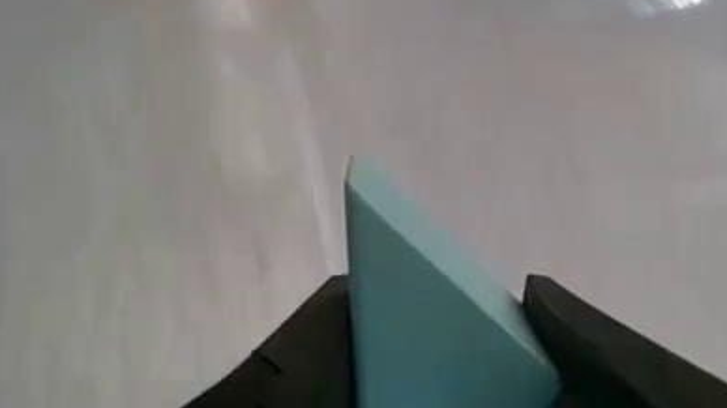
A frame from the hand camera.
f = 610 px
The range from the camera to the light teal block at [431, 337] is 8.3 cm.
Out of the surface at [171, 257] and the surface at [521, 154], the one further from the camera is the surface at [521, 154].
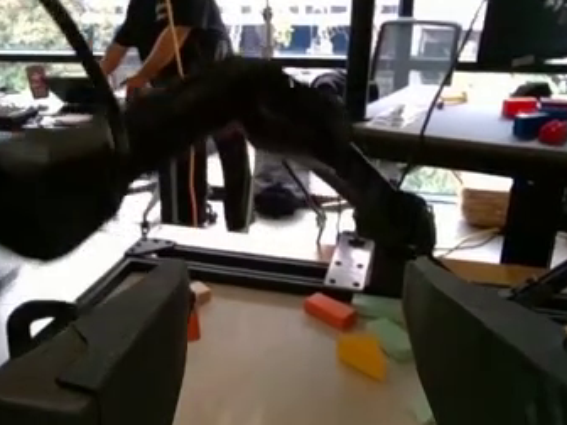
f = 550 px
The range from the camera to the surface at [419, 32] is 307.0 cm.
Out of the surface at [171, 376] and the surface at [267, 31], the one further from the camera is the surface at [267, 31].
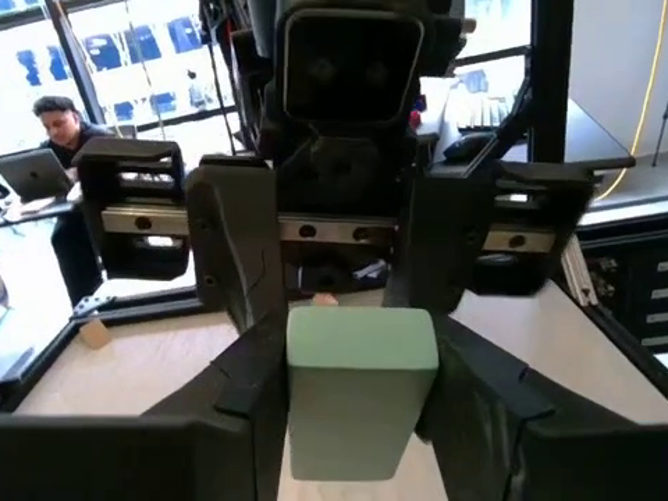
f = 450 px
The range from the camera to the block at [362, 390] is 8.9 cm.
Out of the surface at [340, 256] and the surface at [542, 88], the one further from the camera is the surface at [542, 88].
